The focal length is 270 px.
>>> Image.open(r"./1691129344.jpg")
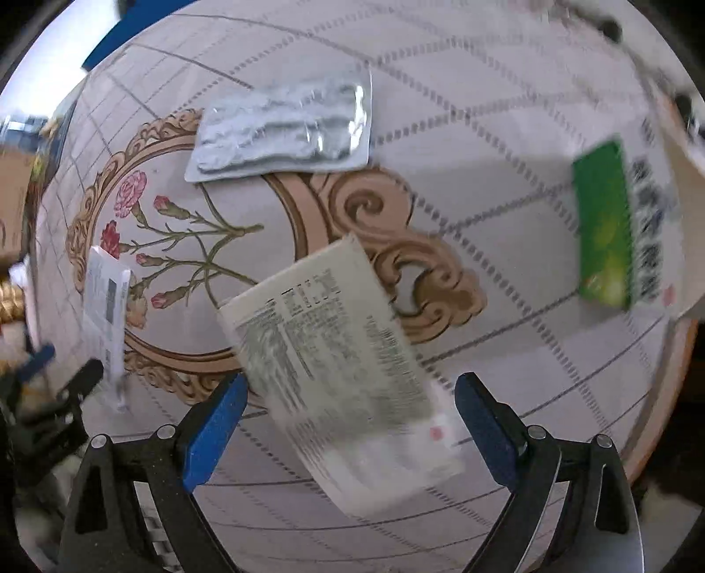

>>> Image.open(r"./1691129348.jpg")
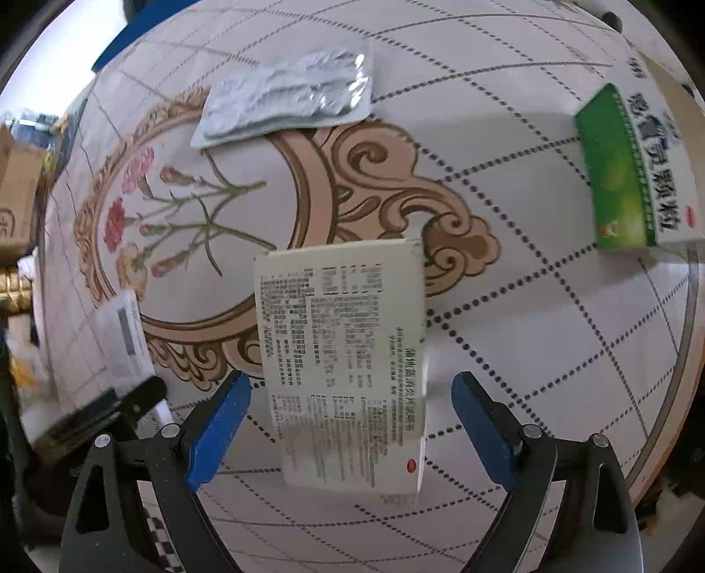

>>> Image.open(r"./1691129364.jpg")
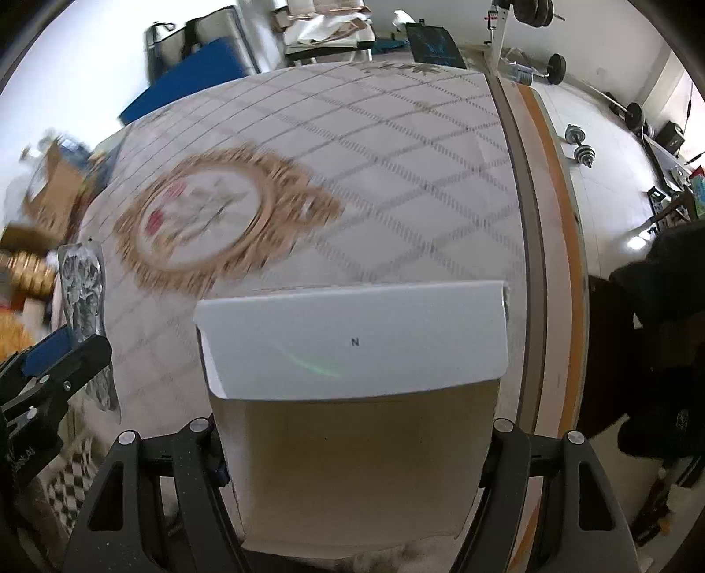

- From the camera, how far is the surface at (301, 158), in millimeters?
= 274
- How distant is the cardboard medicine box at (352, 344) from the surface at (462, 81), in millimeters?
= 419
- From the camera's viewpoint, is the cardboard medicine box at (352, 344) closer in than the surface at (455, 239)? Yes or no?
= Yes.
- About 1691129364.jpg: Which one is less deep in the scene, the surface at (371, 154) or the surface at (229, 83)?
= surface at (371, 154)
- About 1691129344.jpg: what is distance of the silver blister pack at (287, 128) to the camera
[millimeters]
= 149
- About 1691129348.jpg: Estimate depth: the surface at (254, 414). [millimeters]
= 148
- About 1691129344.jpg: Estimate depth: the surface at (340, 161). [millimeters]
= 146
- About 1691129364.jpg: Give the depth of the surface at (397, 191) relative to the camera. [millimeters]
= 247
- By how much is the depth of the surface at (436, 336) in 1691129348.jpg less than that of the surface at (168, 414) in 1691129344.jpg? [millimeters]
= 67
